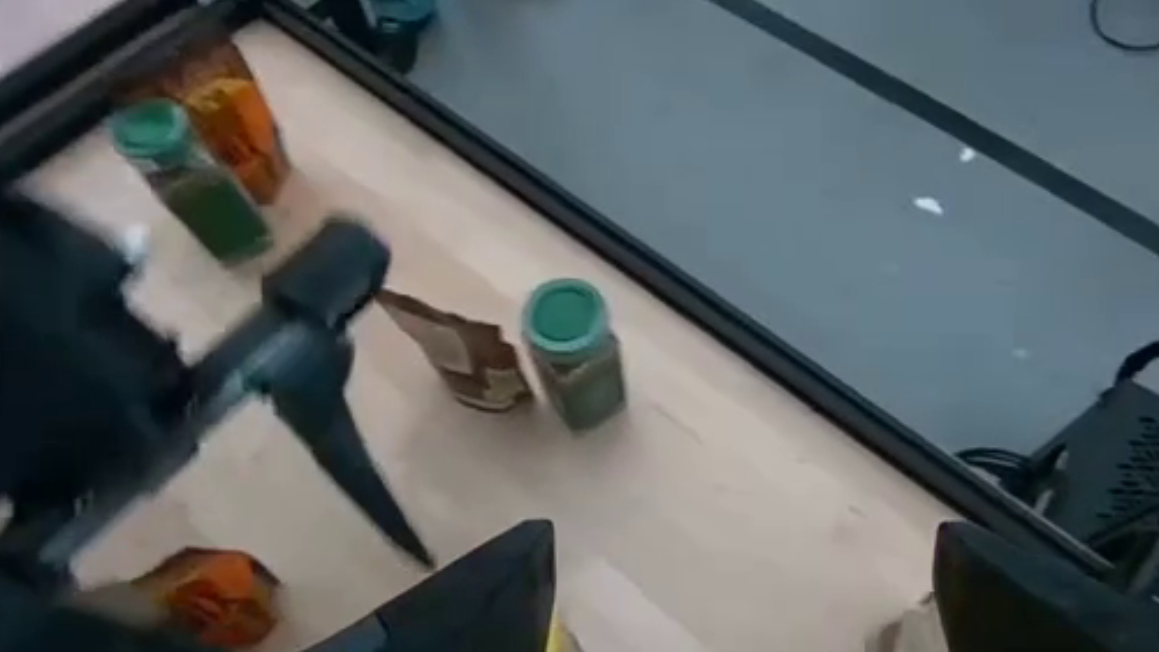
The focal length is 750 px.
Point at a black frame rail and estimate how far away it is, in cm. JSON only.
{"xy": [45, 105], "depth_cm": 57.2}
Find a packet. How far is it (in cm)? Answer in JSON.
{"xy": [471, 356], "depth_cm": 42.3}
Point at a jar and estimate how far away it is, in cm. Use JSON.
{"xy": [202, 196], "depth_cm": 47.2}
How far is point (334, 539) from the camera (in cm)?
45.2
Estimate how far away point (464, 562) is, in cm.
8.9
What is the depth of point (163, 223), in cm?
54.2
